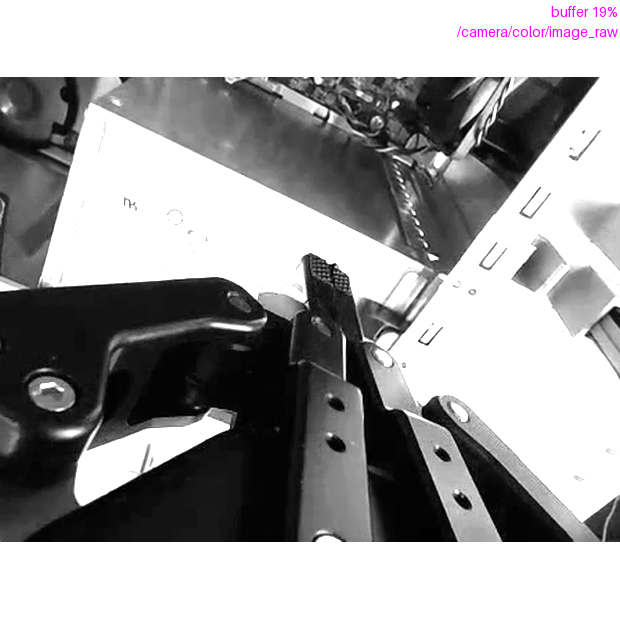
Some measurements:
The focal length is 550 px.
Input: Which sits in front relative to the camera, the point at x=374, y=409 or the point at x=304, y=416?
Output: The point at x=304, y=416.
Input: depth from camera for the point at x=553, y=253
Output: 0.349 metres.
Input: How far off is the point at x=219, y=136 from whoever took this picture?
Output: 0.216 metres.
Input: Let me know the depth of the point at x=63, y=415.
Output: 0.068 metres.
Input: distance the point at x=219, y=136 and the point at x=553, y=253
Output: 0.233 metres.
